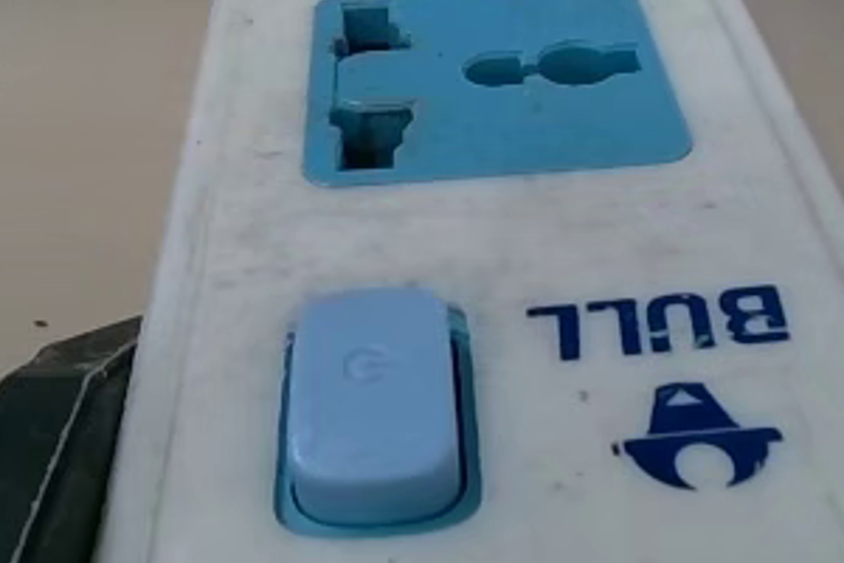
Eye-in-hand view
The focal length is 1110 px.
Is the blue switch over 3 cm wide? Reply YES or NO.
NO.
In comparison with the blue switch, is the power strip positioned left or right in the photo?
Right.
